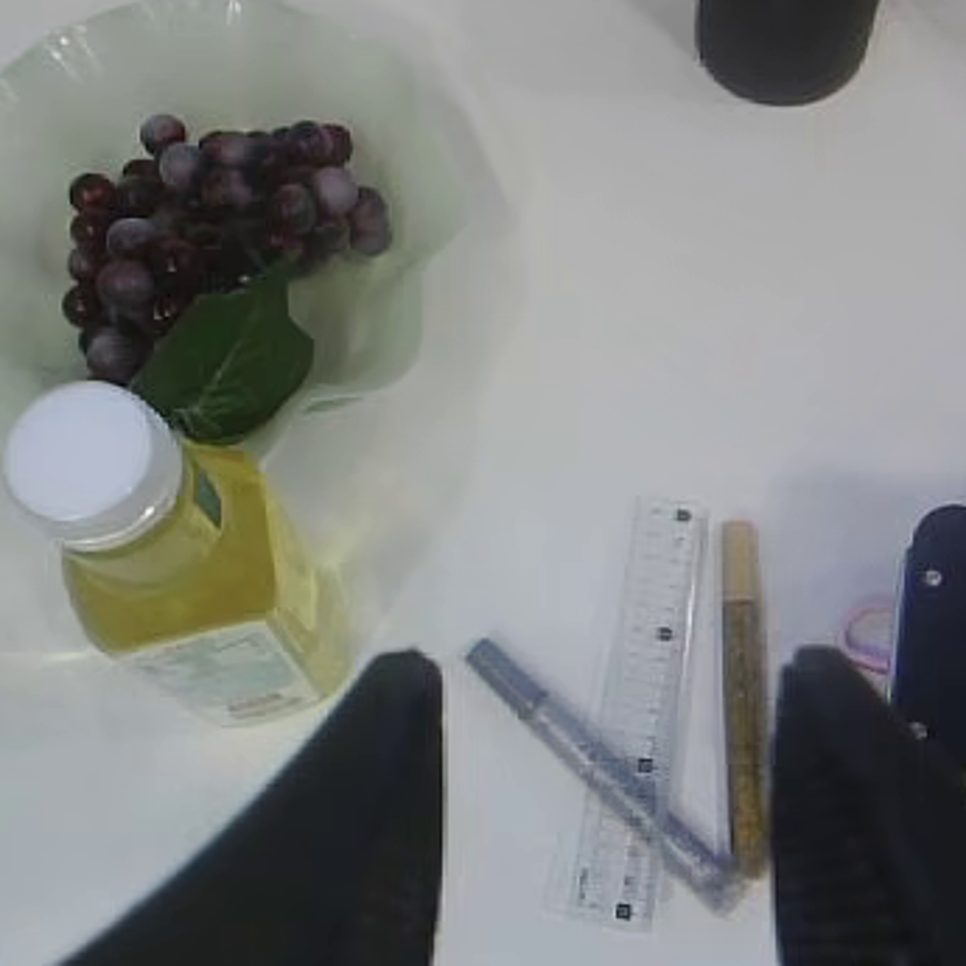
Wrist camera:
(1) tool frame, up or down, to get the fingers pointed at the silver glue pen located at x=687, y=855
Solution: For pointing at the silver glue pen located at x=687, y=855, the required vertical shift in the end effector's frame is down.
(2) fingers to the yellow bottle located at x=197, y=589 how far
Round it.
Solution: Right now, the yellow bottle located at x=197, y=589 is 30 cm from the gripper tips.
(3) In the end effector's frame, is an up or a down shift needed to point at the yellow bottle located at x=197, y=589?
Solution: In the tool frame, the vertical direction toward the yellow bottle located at x=197, y=589 is down.
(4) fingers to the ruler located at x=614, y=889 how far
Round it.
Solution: Right now, the ruler located at x=614, y=889 is 40 cm from the gripper tips.
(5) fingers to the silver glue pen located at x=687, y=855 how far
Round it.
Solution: Right now, the silver glue pen located at x=687, y=855 is 39 cm from the gripper tips.
